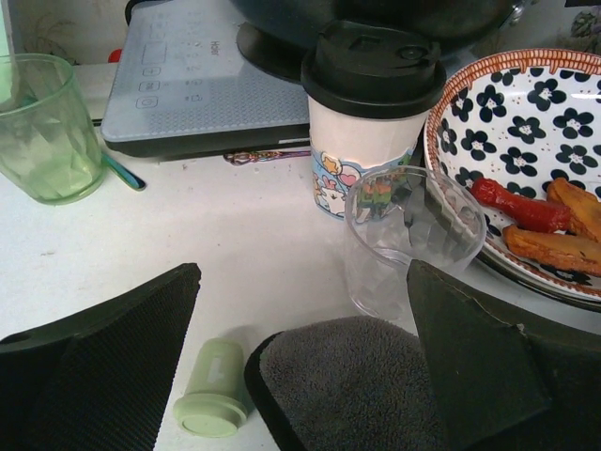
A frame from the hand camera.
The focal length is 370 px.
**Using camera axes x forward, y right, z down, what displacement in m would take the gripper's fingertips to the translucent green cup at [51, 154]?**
(0.107, -0.171, -0.069)

